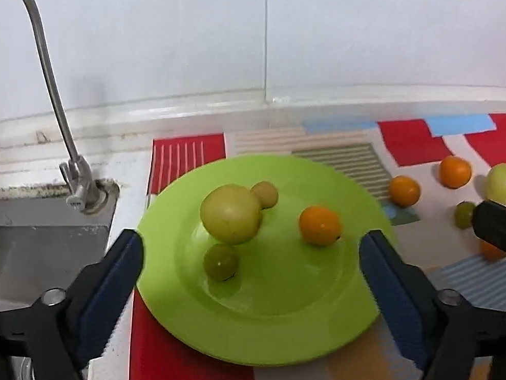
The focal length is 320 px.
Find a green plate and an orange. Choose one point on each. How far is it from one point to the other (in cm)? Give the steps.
Green plate: pixel (281, 324), depth ≈ 19.5 cm
Orange: pixel (319, 225), depth ≈ 24.7 cm
Gap across the image ≈ 7.0 cm
Depth gap = 24.7 - 19.5 = 5.2 cm
Distance = √(gap across the image² + depth gap²) = √(7.0² + 5.2²) = 8.7 cm
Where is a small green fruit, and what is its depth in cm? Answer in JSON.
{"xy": [220, 261], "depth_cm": 22.2}
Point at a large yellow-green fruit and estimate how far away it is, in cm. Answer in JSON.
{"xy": [231, 215], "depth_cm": 24.2}
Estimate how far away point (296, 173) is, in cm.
32.3
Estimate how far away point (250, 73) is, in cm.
37.5
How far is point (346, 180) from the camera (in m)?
0.31
